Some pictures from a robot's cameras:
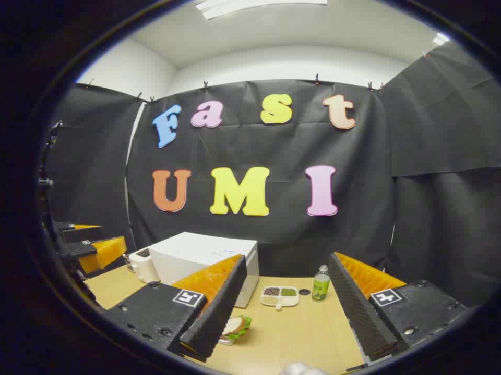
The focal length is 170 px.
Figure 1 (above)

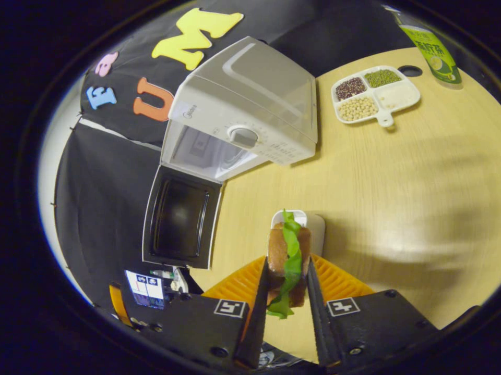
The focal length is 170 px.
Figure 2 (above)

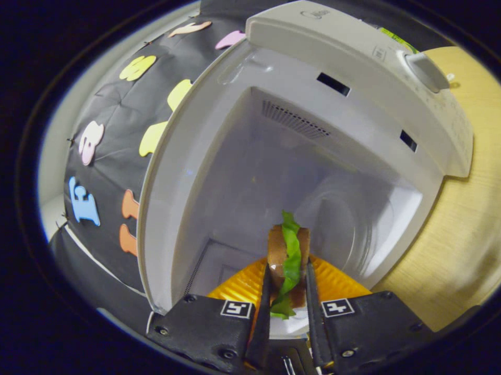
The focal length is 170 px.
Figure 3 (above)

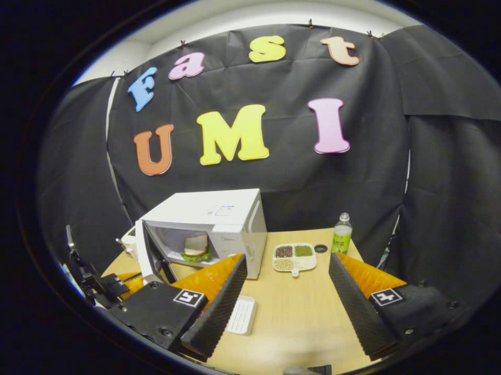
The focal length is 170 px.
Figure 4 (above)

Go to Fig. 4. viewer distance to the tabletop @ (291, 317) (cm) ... 31.2
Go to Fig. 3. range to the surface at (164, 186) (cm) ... 9.8
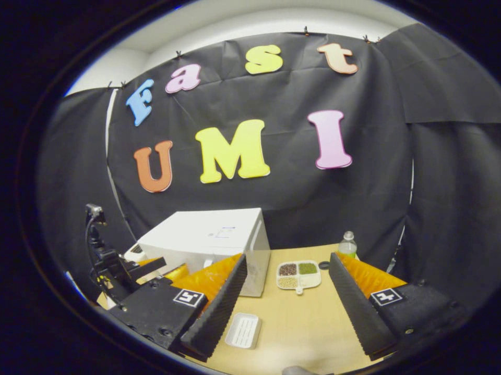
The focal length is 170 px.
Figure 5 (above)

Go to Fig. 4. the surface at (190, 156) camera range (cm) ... 85.8
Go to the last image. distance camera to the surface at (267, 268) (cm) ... 61.0
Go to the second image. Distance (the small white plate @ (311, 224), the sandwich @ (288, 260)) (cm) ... 9.8
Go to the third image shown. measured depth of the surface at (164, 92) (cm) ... 51.6
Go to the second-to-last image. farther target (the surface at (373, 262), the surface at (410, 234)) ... surface at (373, 262)
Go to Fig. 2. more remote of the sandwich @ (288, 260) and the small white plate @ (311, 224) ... small white plate
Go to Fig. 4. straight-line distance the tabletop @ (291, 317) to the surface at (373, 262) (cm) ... 99.0
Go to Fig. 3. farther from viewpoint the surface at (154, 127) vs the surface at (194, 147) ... surface at (154, 127)
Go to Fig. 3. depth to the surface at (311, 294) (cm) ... 7.1
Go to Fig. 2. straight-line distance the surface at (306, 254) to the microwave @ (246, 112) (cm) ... 19.1
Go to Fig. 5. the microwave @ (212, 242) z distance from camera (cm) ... 45.7
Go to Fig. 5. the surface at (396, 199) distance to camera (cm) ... 62.8
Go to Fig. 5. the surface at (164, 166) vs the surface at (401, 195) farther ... surface at (164, 166)
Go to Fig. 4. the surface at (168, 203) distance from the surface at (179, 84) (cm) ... 74.7
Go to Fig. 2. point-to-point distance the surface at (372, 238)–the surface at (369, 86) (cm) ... 30.6
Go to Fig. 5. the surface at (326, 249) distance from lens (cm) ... 66.1
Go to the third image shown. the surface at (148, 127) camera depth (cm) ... 53.6
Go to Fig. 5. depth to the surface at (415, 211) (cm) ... 55.1
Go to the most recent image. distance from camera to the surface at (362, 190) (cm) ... 68.0
